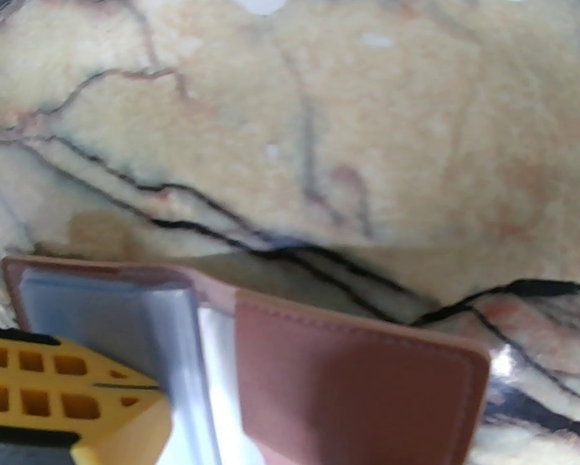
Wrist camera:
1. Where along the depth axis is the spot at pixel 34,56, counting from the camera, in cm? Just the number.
11.5
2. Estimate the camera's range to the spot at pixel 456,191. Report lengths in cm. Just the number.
9.1
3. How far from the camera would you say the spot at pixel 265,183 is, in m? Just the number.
0.104
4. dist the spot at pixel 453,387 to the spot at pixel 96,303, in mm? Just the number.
97
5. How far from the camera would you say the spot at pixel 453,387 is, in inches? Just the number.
2.9
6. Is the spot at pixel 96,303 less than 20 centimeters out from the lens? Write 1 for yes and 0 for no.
1
